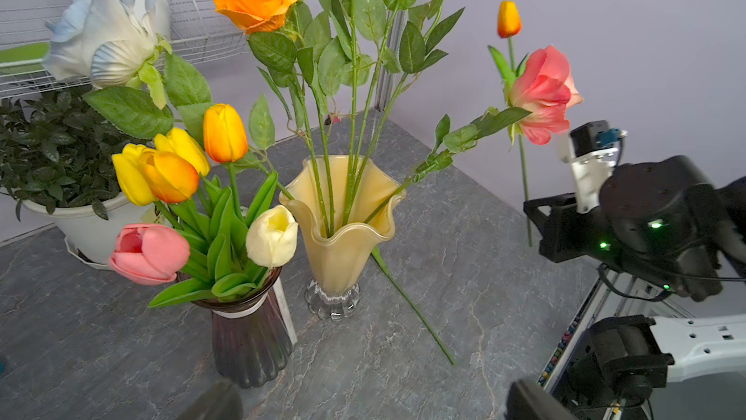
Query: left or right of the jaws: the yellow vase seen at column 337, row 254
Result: Left
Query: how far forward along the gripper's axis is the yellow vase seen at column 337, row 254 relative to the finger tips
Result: 10.2in
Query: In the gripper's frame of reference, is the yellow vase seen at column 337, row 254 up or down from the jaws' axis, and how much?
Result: Down 4.8in
